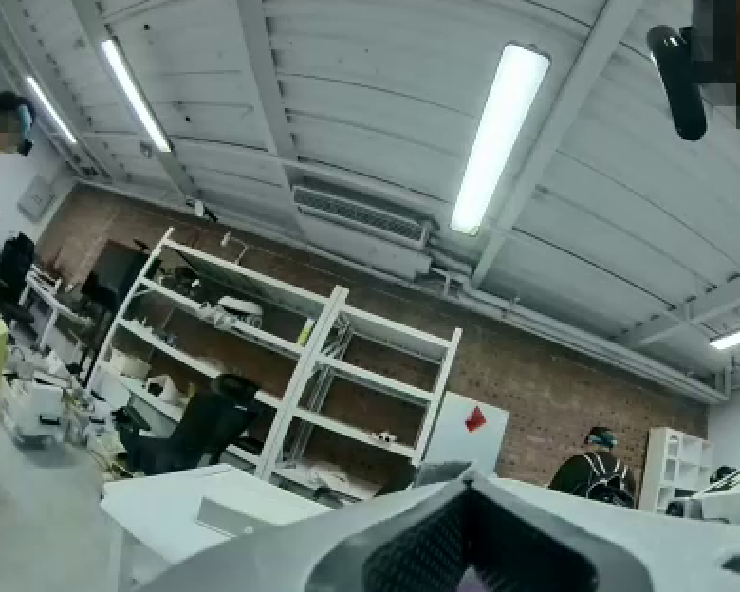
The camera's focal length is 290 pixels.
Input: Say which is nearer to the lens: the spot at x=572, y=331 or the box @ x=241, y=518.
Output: The box @ x=241, y=518
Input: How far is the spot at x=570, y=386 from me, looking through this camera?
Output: 2.47 m
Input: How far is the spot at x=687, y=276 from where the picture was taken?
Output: 1.44 m
